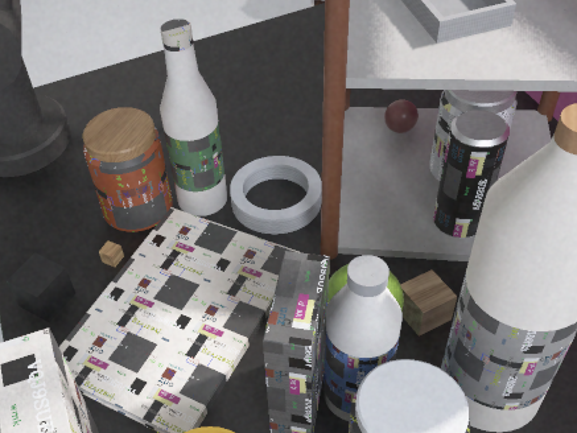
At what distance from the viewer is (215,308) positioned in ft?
2.378

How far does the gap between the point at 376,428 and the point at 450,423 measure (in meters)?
0.052

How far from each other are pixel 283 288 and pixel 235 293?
18.6 cm

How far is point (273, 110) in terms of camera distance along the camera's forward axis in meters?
0.966

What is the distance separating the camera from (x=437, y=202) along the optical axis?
778 mm

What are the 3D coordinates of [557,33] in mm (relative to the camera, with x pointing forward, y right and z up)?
(656, 227, 155)

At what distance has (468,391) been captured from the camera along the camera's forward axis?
61.9 centimetres

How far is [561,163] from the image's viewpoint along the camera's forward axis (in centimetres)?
46.0

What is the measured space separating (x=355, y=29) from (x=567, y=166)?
0.279 metres

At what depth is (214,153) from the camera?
0.781m

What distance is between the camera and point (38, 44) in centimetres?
272.2

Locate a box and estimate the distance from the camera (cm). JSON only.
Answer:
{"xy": [296, 345], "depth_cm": 52.4}

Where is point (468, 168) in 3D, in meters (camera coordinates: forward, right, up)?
(0.713, 0.169, 0.045)

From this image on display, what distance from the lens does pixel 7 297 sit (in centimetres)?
75.6

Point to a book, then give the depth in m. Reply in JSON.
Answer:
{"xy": [174, 322], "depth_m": 0.713}
